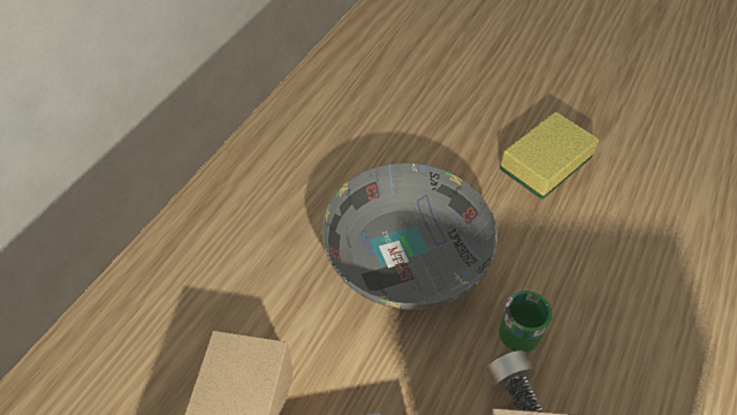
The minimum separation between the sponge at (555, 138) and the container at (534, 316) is 148 millimetres.
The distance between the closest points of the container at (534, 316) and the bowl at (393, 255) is 31 millimetres.
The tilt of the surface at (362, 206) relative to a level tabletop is 47 deg.
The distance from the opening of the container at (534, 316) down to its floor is 41 millimetres.
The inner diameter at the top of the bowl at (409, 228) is 167 millimetres.
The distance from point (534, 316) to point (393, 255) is 151 millimetres.
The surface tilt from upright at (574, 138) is 90 deg.
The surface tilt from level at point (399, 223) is 0 deg.
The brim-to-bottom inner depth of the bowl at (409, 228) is 43 millimetres.
